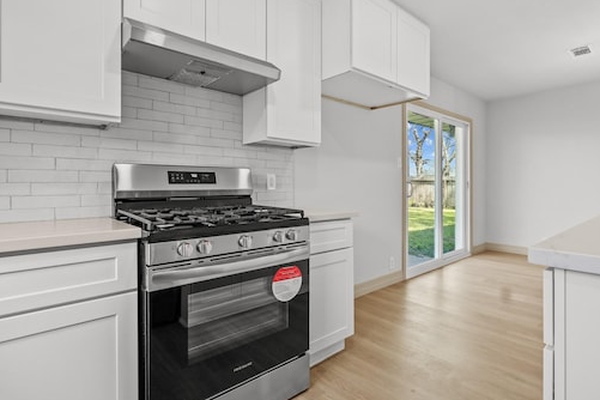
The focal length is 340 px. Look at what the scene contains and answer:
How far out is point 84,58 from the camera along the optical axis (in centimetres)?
153

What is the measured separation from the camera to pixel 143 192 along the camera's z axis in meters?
1.93

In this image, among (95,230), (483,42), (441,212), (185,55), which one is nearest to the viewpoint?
(95,230)

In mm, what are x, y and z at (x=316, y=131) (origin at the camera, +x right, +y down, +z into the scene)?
(126, -490, 2390)

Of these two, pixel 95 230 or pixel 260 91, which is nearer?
pixel 95 230

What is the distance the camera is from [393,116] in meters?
3.71

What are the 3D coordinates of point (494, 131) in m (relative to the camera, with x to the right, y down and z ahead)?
(3.28, -1.16, 5.46)

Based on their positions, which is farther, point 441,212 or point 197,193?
point 441,212

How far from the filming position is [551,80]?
4.37 m

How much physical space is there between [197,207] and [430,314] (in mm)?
2104

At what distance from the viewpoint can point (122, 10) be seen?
1.62 m

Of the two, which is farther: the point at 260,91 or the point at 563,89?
the point at 563,89

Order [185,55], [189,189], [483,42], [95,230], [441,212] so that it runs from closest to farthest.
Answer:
1. [95,230]
2. [185,55]
3. [189,189]
4. [483,42]
5. [441,212]

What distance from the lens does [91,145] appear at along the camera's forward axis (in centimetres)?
183

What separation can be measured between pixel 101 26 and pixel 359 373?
222 centimetres

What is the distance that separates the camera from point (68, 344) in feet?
4.19

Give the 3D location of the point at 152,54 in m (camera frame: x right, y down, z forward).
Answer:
(-0.71, -0.71, 1.69)

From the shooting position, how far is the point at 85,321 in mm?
1301

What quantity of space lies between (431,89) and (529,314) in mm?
2890

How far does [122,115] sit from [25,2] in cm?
62

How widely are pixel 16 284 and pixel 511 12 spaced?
3539 millimetres

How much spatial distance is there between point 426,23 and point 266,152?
5.91ft

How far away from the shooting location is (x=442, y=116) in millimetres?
4562
